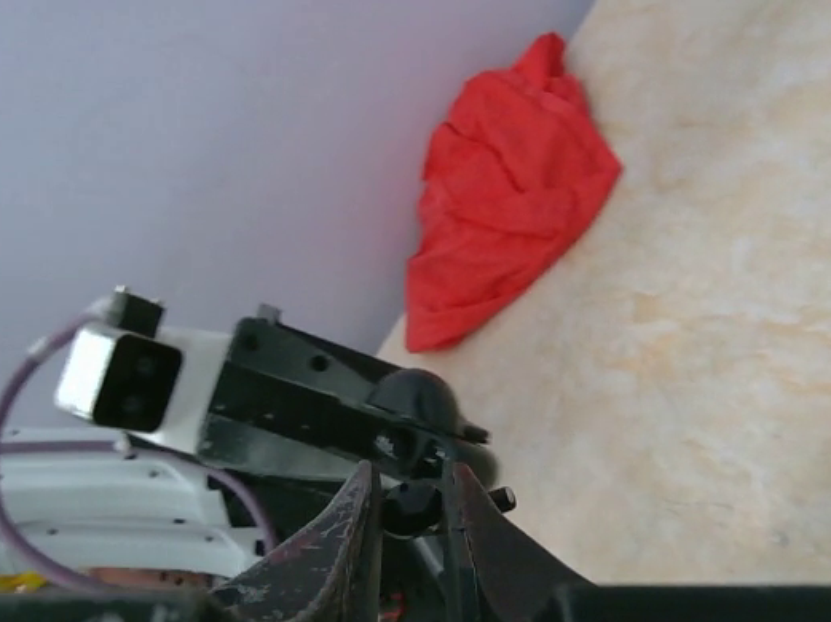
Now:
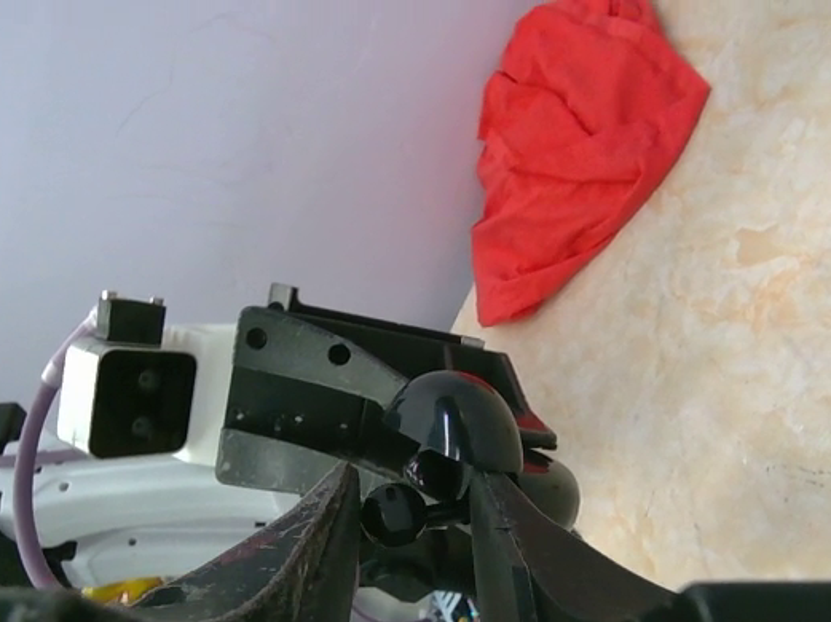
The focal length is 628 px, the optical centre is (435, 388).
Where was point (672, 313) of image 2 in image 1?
[574, 357]
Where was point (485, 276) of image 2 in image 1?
[416, 306]
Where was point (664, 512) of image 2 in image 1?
[551, 531]
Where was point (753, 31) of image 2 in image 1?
[660, 126]
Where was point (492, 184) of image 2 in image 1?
[429, 223]
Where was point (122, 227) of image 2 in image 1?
[66, 219]
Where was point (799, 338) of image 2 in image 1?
[672, 389]
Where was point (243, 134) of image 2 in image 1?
[198, 147]
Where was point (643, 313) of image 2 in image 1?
[550, 355]
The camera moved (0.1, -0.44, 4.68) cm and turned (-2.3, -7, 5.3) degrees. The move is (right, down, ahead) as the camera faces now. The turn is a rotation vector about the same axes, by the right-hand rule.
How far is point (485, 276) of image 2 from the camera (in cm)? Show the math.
Same point in image 1: (416, 306)
Lens distortion: small
Without the rotation = (416, 306) rotated by (2.3, 7, -5.3) degrees = (484, 278)
Parallax in y = 278 - 276 = 2 px, too small to triangulate
Depth ≈ 64.8 cm
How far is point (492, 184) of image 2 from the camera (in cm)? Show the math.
Same point in image 1: (429, 223)
Lens distortion: small
Without the rotation = (429, 223) rotated by (2.3, 7, -5.3) degrees = (490, 193)
Parallax in y = 193 - 184 = 9 px, too small to triangulate
Depth ≈ 65.0 cm
